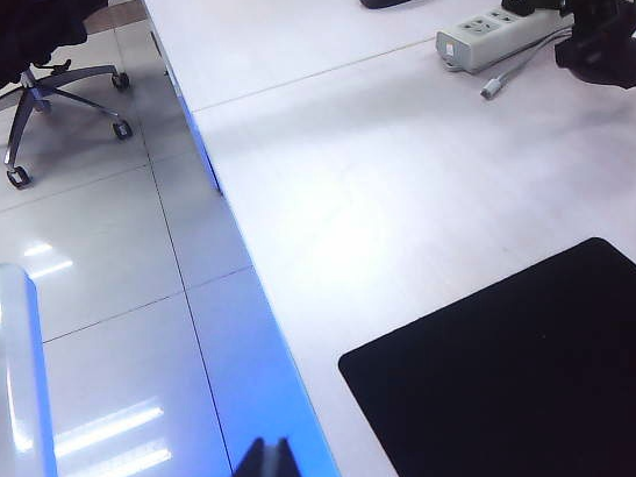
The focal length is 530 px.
For my depth test, please say which of the spot at (559, 62) and the spot at (235, 421) is the farther object.
A) the spot at (235, 421) B) the spot at (559, 62)
Answer: A)
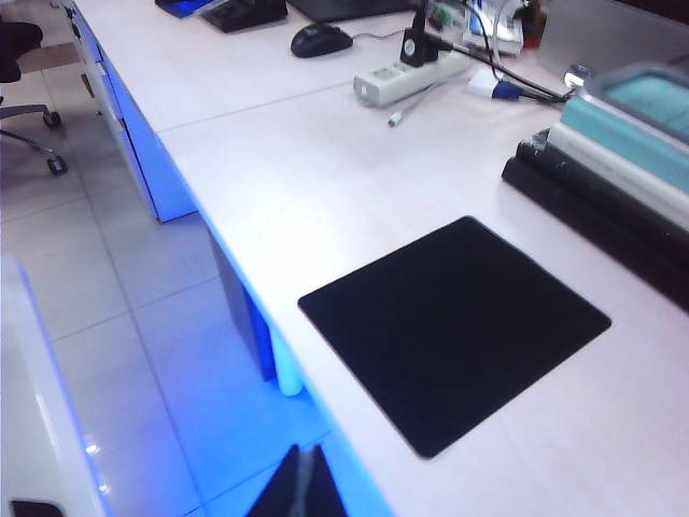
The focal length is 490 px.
For my depth test, please say which of the spot at (62, 121) and the spot at (153, 129) is the farther object.
A) the spot at (62, 121) B) the spot at (153, 129)
Answer: A)
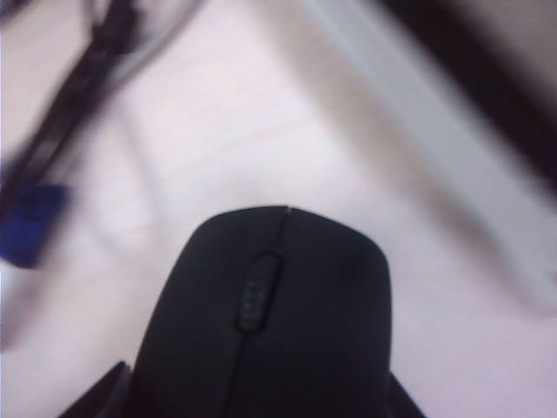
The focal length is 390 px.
For my depth test, please say which of the spot at (399, 212) and the spot at (196, 15) is the farther object.
A) the spot at (399, 212) B) the spot at (196, 15)
Answer: B)
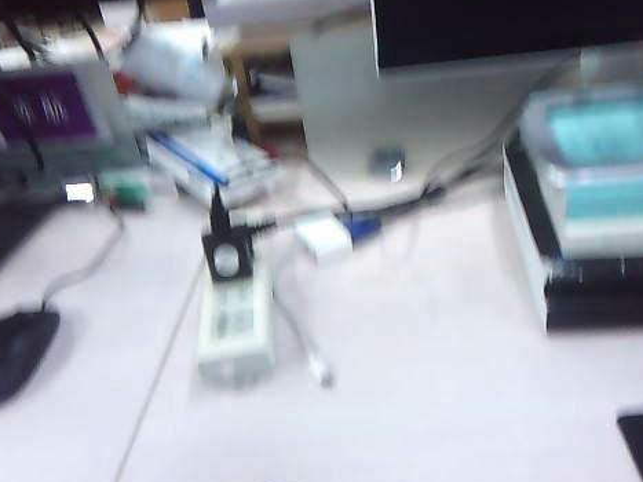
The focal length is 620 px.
For my depth test, please say which of the spot at (519, 259) and the spot at (121, 221) is the farther object.
A) the spot at (121, 221) B) the spot at (519, 259)
Answer: A)
